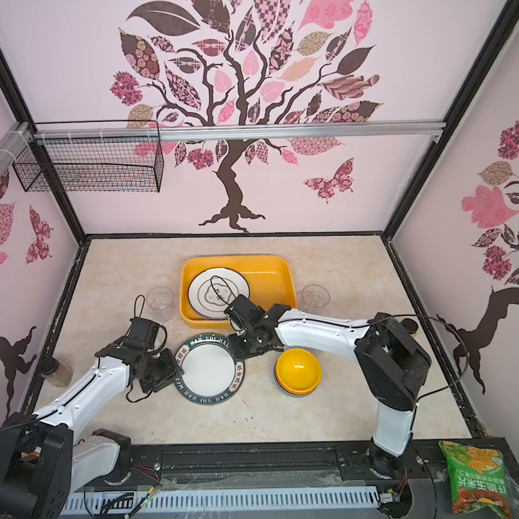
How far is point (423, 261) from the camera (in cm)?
114.1
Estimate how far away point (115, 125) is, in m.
0.945
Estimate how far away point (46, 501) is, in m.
0.410
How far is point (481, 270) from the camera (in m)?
0.838
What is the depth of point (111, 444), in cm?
63.5
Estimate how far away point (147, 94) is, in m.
0.878
